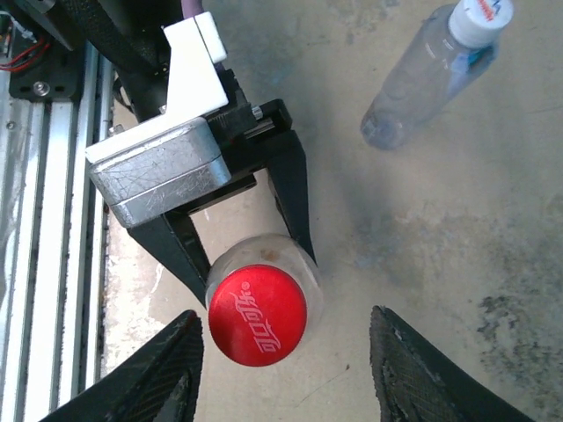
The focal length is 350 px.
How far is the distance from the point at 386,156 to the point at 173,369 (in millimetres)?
348

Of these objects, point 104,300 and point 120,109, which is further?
point 120,109

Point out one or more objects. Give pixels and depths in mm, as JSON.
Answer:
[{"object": "red cap", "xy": [258, 316], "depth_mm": 100}]

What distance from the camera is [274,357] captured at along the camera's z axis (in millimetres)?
102

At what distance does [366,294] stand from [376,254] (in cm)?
4.3

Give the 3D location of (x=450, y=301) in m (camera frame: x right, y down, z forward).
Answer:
(0.173, 0.094, 0.351)

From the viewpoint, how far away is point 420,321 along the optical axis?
0.34 m

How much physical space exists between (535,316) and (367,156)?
24.0 centimetres

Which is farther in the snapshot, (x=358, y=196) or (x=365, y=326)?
(x=358, y=196)

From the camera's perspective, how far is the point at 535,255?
36.6 cm

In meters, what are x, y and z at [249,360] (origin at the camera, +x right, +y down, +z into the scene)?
(-0.010, 0.045, 0.102)

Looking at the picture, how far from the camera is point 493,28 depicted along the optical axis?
205mm

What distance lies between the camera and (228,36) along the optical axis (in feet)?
1.30

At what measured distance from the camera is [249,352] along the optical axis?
0.331ft

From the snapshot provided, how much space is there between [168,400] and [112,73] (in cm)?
39.8

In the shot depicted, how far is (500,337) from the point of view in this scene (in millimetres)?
347

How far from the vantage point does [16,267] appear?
332 millimetres

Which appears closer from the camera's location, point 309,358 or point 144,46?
point 144,46
